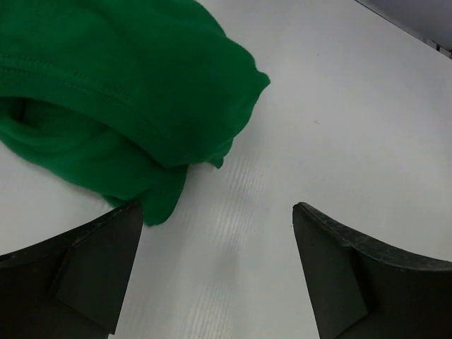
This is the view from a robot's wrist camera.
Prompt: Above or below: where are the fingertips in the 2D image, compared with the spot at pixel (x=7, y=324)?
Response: above

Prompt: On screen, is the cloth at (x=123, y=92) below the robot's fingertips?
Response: nope

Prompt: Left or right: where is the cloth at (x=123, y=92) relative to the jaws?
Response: left

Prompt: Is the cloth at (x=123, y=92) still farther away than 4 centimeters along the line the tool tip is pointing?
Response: yep

